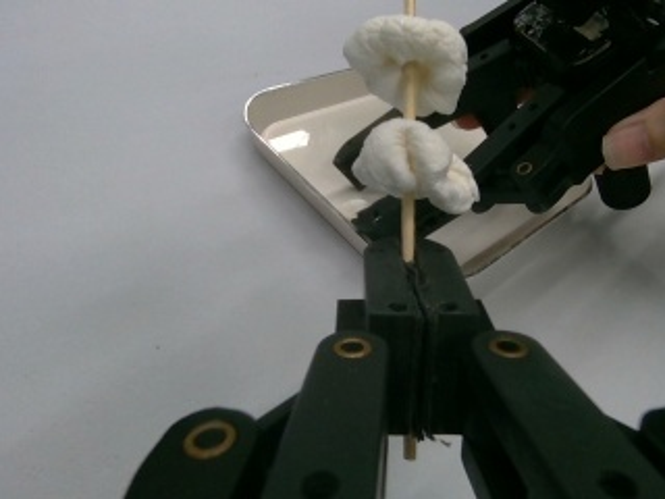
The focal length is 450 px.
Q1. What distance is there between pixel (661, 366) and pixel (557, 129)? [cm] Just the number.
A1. 11.7

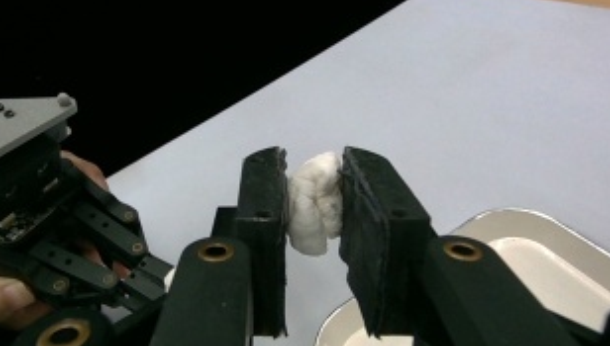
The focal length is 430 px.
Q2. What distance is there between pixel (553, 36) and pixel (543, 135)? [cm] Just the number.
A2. 13.4

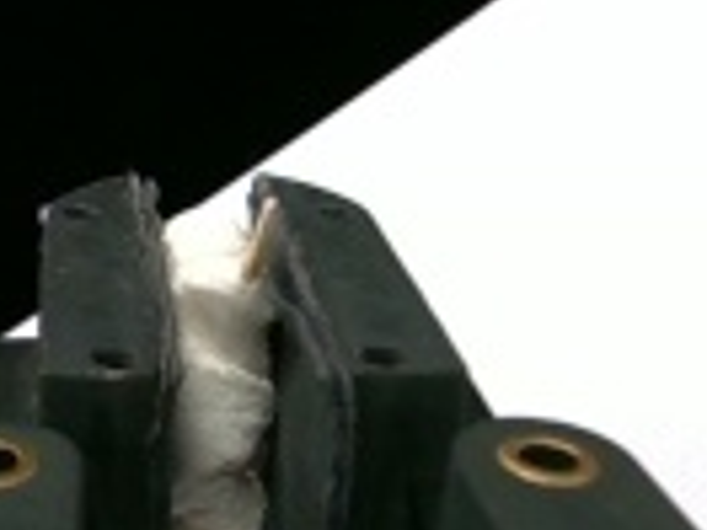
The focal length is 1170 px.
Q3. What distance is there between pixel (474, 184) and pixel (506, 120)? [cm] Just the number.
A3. 4.2

